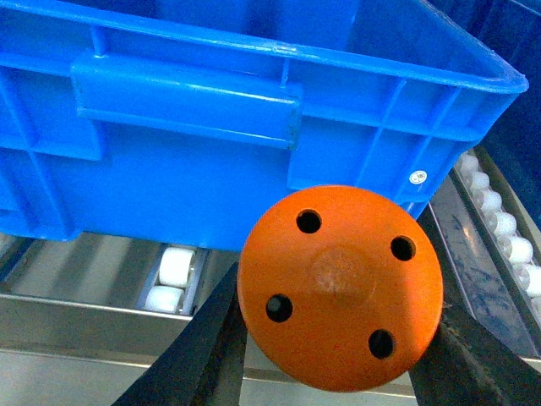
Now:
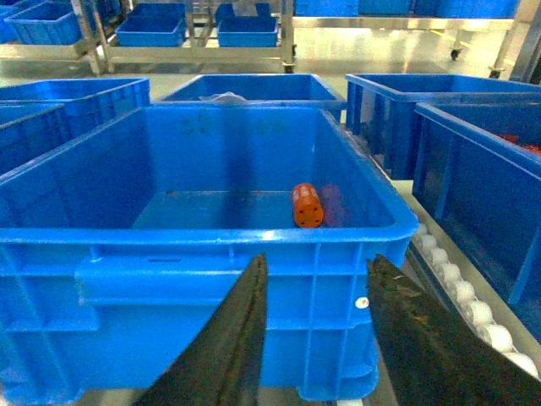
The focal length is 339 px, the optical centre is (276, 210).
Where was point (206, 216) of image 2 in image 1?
hidden
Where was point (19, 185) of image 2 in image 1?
out of view
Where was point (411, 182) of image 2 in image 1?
hidden
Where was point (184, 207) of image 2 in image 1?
hidden
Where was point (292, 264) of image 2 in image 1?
[358, 107]
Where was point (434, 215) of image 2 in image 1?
hidden
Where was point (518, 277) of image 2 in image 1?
out of view
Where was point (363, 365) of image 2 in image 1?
hidden
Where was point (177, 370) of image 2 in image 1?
on the gripper
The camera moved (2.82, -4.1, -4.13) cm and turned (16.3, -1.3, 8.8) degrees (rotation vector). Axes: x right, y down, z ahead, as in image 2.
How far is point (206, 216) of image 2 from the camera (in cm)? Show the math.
Same point in image 1: hidden, so can't triangulate
Depth ≈ 56.0 cm
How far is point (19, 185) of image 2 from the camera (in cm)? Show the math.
Same point in image 1: out of view, so can't triangulate
Depth ≈ 28.6 cm
